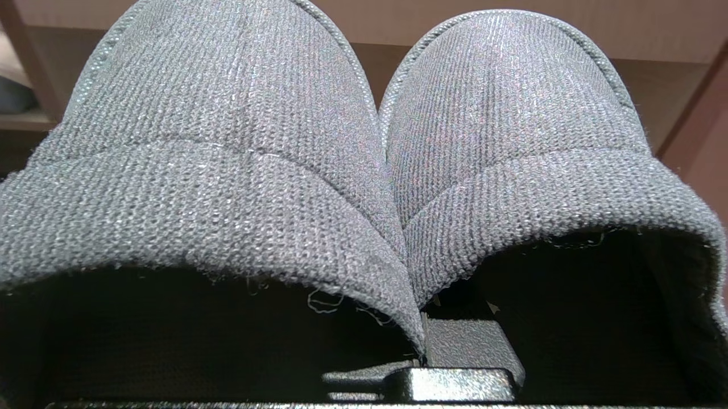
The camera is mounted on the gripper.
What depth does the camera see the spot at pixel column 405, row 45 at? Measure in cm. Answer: About 58.4cm.
